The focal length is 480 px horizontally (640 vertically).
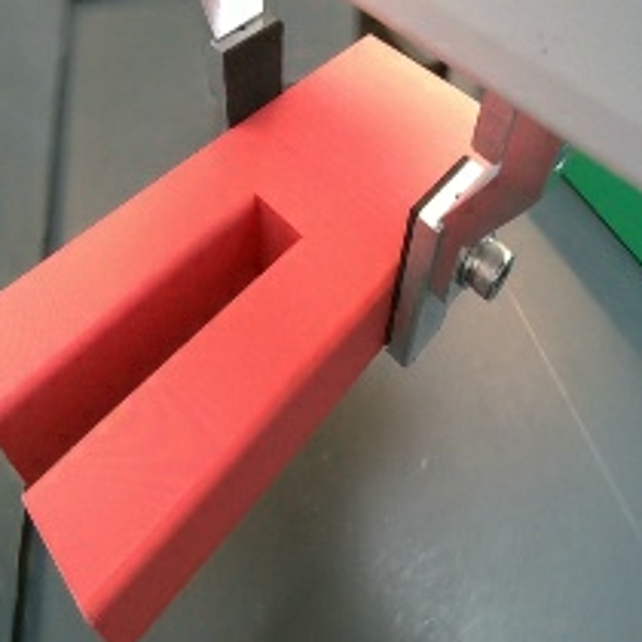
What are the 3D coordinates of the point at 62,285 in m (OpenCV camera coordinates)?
(-0.064, -0.007, 0.115)

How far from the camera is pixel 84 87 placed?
0.365 m

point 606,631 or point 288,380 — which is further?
point 606,631

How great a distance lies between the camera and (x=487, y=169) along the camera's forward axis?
0.110 metres

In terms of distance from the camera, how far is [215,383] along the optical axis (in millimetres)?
106

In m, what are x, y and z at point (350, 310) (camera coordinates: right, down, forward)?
(0.007, -0.002, 0.119)

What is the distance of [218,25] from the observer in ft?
0.468

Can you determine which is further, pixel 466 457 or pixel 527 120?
pixel 466 457

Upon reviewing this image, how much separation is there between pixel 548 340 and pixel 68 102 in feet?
1.153

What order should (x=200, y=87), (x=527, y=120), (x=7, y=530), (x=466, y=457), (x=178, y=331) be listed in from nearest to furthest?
(x=527, y=120) → (x=178, y=331) → (x=7, y=530) → (x=466, y=457) → (x=200, y=87)

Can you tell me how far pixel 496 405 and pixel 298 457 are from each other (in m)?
0.097

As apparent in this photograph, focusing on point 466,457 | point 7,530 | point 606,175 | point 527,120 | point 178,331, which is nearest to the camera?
point 527,120

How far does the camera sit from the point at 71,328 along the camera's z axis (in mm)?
109

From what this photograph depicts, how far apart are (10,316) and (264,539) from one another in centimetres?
12.3

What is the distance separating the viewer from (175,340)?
0.135 m

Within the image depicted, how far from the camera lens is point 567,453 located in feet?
0.723

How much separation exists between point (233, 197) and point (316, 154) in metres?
0.029

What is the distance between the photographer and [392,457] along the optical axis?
218 millimetres

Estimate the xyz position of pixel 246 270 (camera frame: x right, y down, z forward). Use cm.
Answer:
(-2.4, -1.2, 15.1)

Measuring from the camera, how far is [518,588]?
191mm

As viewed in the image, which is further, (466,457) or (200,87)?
(200,87)

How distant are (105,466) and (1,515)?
12.8 cm

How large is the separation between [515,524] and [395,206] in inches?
4.93
